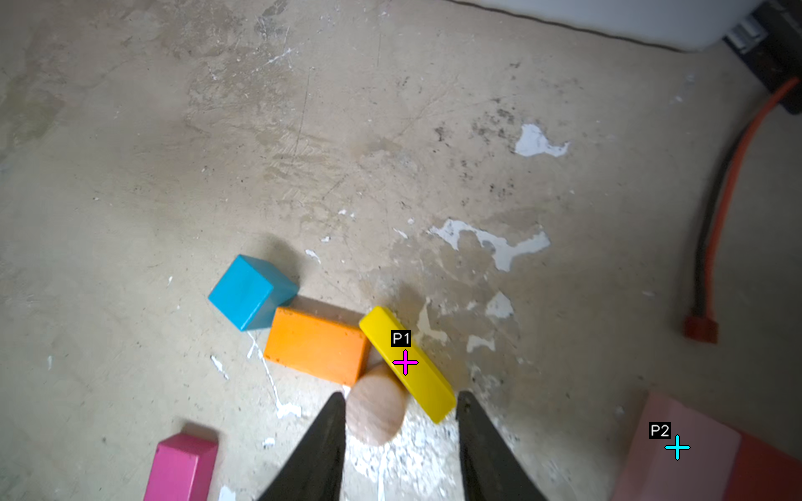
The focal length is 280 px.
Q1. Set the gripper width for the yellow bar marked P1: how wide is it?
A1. 0.7 inches

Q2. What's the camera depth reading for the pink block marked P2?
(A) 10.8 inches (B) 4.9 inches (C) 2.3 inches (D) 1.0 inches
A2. B

